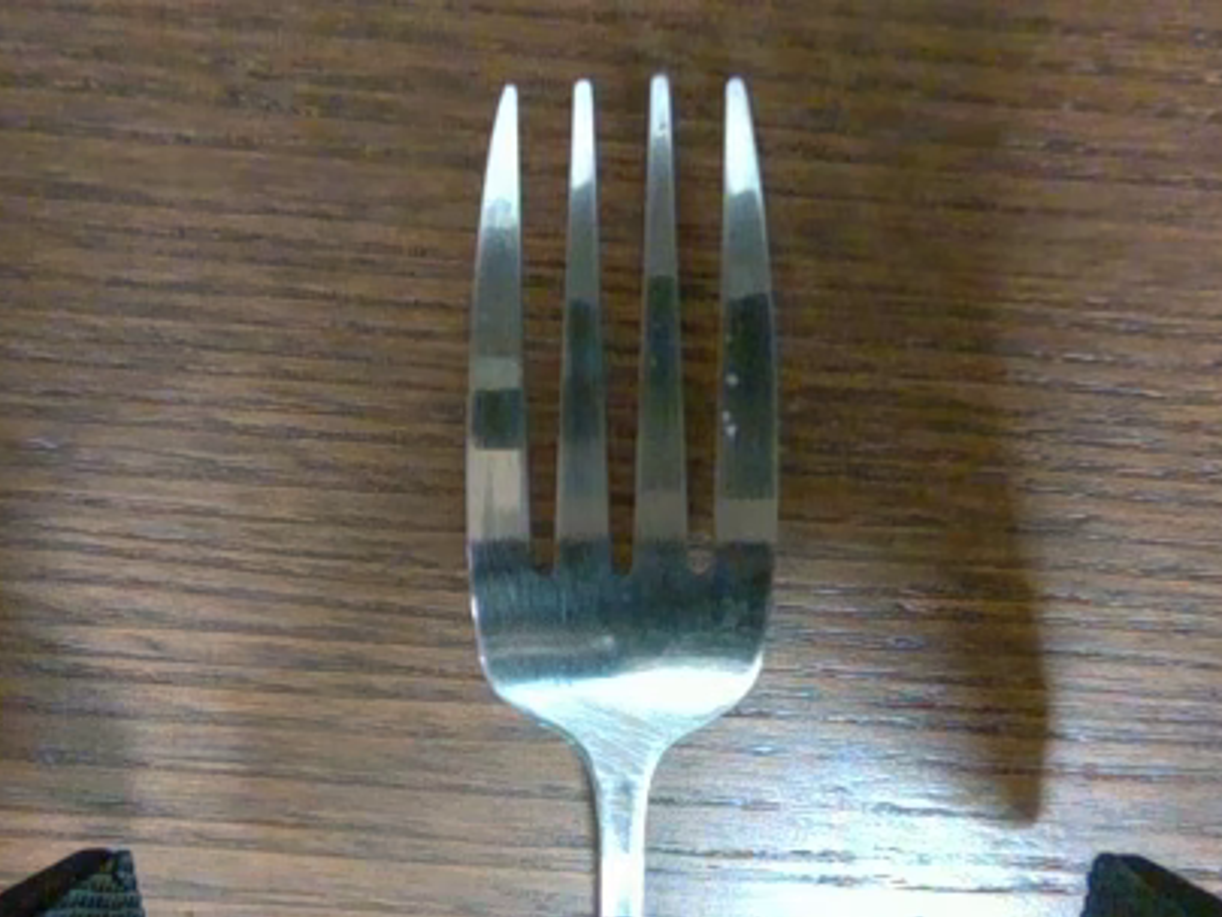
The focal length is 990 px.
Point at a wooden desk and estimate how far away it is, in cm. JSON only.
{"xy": [1, 455], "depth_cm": 9.5}
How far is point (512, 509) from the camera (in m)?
0.095
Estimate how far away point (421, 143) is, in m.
0.086
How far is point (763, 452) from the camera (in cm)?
9.3
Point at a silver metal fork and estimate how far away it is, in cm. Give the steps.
Position in the image: (615, 576)
Edges: (470, 581), (772, 581)
Apparent size = 772 - 470 = 302 px
True size ≈ 3.0 cm
Depth = focal length · true size / apparent size = 990 · 3.0 / 302 = 9.8 cm
